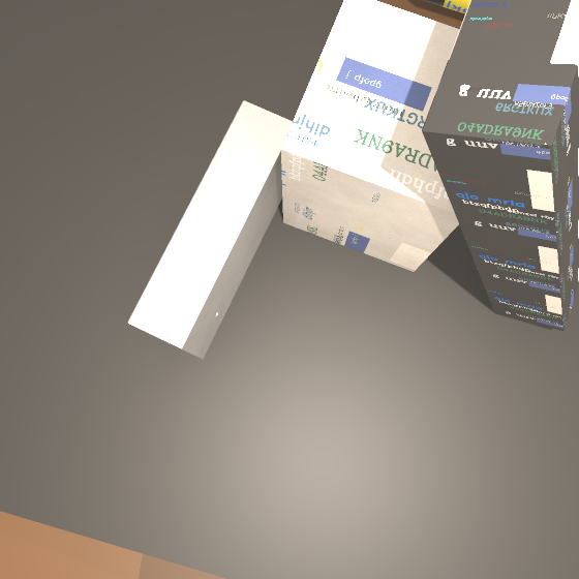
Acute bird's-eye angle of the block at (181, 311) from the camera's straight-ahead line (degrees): 25
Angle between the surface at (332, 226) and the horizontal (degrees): 90
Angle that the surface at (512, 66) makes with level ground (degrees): 26
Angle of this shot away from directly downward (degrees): 11
